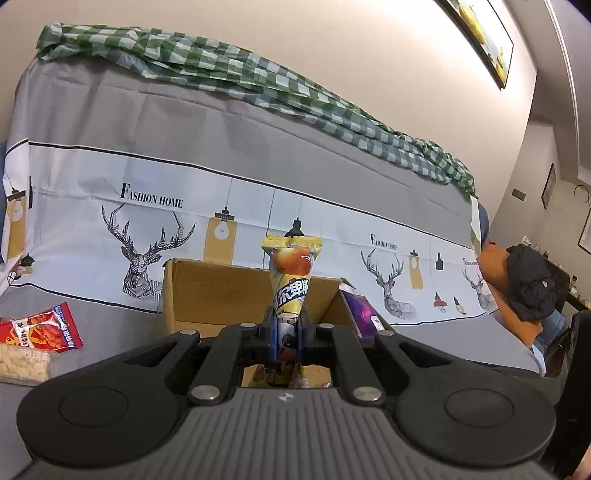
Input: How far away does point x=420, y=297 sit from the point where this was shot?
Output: Approx. 790 millimetres.
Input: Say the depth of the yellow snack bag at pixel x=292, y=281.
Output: Approx. 150 millimetres.
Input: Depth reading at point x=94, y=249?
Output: Approx. 416 millimetres.
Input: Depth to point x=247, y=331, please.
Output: Approx. 103 millimetres.
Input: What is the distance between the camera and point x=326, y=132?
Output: Approx. 629 millimetres.
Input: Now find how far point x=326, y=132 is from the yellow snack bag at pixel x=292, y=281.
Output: Approx. 574 millimetres.
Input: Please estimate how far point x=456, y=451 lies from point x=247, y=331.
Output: Approx. 84 millimetres.
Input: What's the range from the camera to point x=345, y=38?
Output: Approx. 670 millimetres.
